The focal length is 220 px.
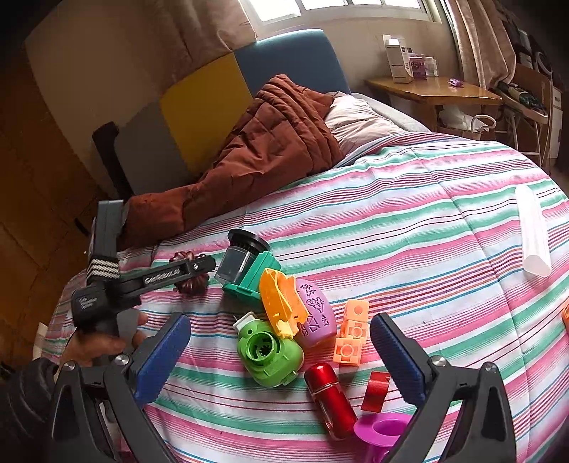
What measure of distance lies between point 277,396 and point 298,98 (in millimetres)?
540

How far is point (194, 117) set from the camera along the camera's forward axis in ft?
2.407

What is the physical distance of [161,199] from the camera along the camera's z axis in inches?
15.32

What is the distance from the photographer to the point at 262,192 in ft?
1.257

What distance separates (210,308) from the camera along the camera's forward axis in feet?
0.892

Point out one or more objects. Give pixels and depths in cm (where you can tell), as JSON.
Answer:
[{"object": "magenta cup", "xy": [382, 431]}, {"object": "orange toy", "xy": [281, 302], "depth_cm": 18.3}, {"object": "green toy", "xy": [270, 352], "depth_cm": 16.7}, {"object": "red cylinder", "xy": [330, 395], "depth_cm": 14.1}, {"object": "brown quilt", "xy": [256, 149], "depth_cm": 39.7}]

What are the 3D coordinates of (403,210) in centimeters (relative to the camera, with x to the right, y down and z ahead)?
(16.9, -5.1, 26.0)

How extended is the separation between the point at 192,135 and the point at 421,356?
3.211 ft

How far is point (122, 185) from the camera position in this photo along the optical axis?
38.24 inches

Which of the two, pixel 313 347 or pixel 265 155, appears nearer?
pixel 313 347

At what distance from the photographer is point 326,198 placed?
0.322 metres

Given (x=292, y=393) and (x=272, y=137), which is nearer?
(x=292, y=393)

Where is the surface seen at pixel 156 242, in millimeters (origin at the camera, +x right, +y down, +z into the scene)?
(-278, -13, 437)

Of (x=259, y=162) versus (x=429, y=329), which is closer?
(x=429, y=329)

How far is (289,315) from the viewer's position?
6.80 inches

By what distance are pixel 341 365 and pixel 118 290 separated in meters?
0.208

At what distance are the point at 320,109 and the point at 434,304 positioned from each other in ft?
1.702

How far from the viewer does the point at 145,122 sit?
2.426 ft
